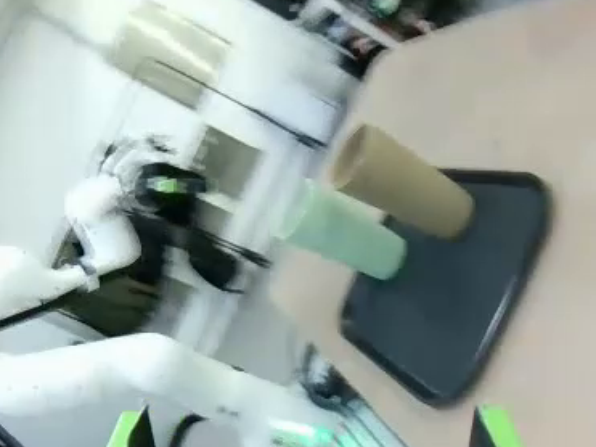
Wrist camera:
Between pixel (232, 108) and pixel (461, 295), the one more in the foreground is pixel (461, 295).
Between pixel (341, 386) and pixel (244, 16), the more distant from the lens is pixel (244, 16).
Along the camera's viewing axis, pixel (487, 298) is 57 cm out.
The distance of pixel (487, 298) from pixel (378, 200) is about 16 cm.
The depth of pixel (378, 200) is 64 cm.
Between pixel (244, 16) and pixel (341, 386), the distance is 391 cm.
The distance separating pixel (232, 108) and pixel (159, 185) is roughly 351 cm.
